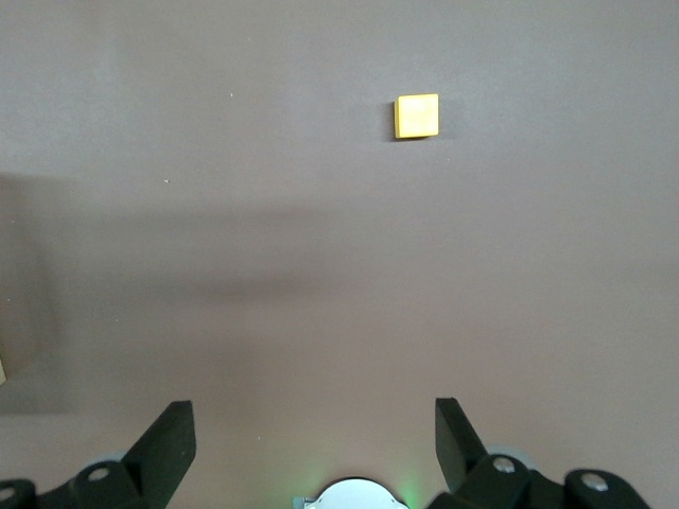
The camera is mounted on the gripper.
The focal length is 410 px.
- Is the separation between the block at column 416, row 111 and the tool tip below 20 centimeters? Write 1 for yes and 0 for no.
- 0
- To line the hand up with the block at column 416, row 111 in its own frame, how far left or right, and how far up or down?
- 10.9 centimeters right; 20.1 centimeters up
